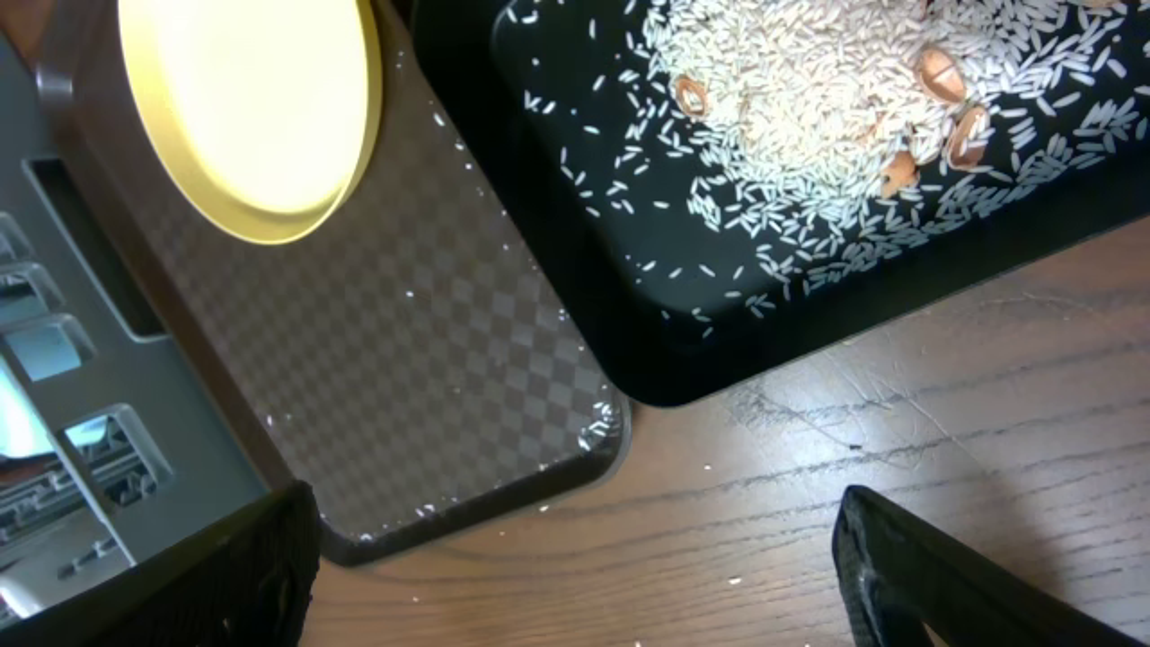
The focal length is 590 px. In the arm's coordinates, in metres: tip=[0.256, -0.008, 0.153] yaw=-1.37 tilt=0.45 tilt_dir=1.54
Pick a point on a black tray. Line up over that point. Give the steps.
Black tray: at (669, 365)
Going straight down, the gripper lands at: (745, 292)
Error right in the image ≈ -0.026 m
Error up in the image ≈ -0.033 m
Image right, in the arm's axes = (cos(yaw), sin(yaw)) = (cos(-1.37), sin(-1.37)) = (0.199, -0.980)
Image up, in the arm's axes = (-sin(yaw), cos(yaw)) = (0.980, 0.199)
Move = error right × image right + error up × image up = -0.026 × (0.199, -0.980) + (-0.033) × (0.980, 0.199) = (-0.038, 0.019) m
New position = tip + move = (0.256, -0.008) + (-0.038, 0.019) = (0.218, 0.011) m
Length of the move = √((-0.038)² + 0.019²) = 0.042 m
Already lined up (within 0.02 m)? 0.042 ≥ 0.02, so no
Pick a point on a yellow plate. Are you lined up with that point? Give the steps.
Yellow plate: at (254, 70)
Going straight down, the gripper lands at: (745, 292)
Error right in the image ≈ -0.266 m
Error up in the image ≈ 0.090 m
Image right, in the arm's axes = (cos(yaw), sin(yaw)) = (cos(-1.37), sin(-1.37)) = (0.199, -0.980)
Image up, in the arm's axes = (-sin(yaw), cos(yaw)) = (0.980, 0.199)
Move = error right × image right + error up × image up = -0.266 × (0.199, -0.980) + 0.090 × (0.980, 0.199) = (0.035, 0.279) m
New position = tip + move = (0.256, -0.008) + (0.035, 0.279) = (0.291, 0.271) m
Length of the move = √(0.035² + 0.279²) = 0.281 m
Lined up (within 0.02 m)? 0.281 ≥ 0.02, so no
